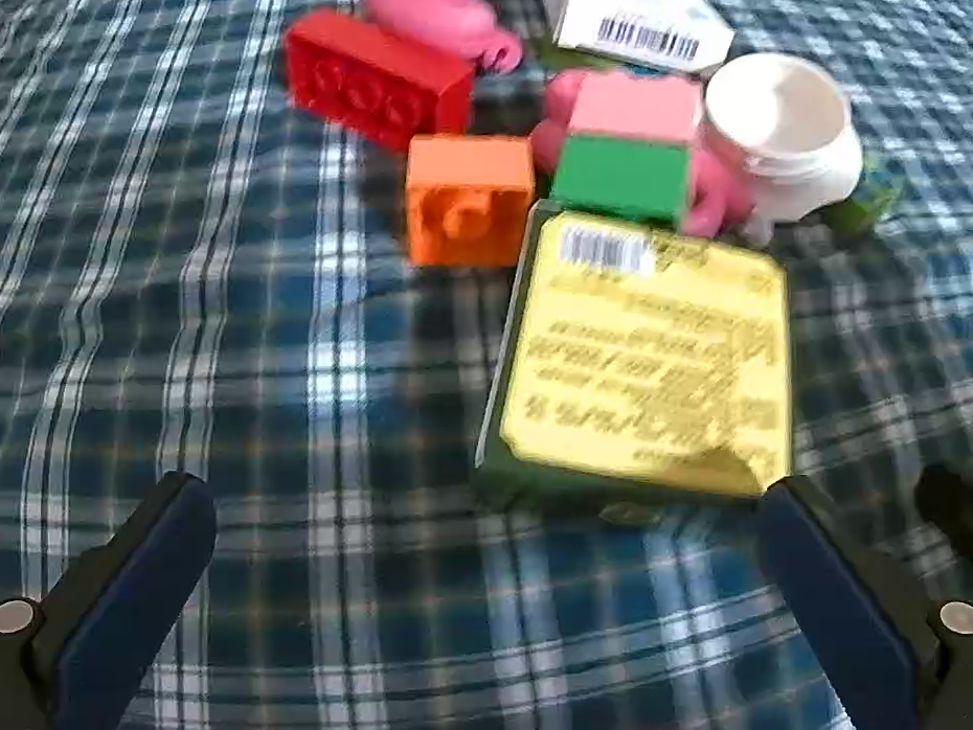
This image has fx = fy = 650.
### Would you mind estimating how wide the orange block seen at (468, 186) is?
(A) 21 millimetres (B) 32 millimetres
(B) 32 millimetres

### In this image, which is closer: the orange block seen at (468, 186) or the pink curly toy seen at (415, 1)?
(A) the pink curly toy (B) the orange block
(B) the orange block

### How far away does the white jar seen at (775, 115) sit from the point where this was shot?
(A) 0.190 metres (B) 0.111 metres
(A) 0.190 metres

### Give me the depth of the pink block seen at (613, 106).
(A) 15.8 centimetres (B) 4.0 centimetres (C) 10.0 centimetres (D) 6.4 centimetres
(A) 15.8 centimetres

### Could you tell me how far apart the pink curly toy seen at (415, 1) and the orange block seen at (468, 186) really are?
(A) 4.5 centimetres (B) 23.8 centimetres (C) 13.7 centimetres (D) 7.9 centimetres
(D) 7.9 centimetres

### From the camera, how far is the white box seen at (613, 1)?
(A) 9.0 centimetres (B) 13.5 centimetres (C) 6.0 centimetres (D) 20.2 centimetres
(D) 20.2 centimetres

